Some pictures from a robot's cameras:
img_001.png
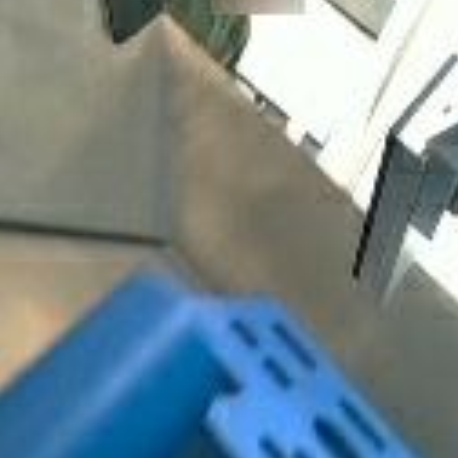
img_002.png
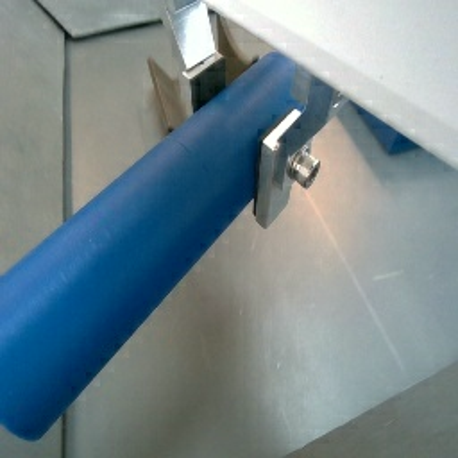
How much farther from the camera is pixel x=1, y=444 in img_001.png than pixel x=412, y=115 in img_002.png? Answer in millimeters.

76 millimetres

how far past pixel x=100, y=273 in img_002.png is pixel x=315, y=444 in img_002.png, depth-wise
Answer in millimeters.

99 millimetres

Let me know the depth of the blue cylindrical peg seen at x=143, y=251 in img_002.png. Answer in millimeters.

96 millimetres

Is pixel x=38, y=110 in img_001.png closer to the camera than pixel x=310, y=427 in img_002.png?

nope

